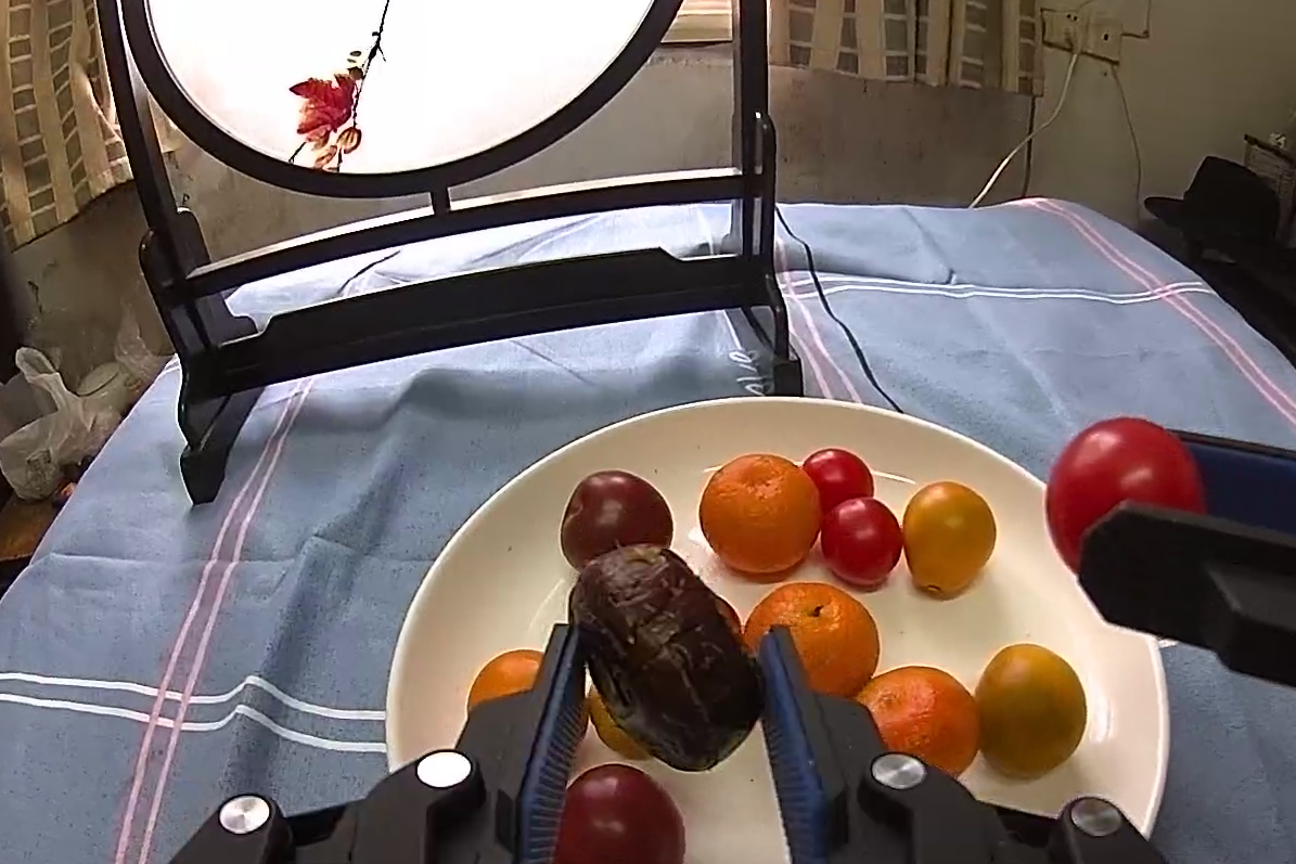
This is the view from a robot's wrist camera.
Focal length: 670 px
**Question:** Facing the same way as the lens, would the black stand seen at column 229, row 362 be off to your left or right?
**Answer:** left

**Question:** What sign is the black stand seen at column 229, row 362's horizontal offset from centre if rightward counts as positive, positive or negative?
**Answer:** negative

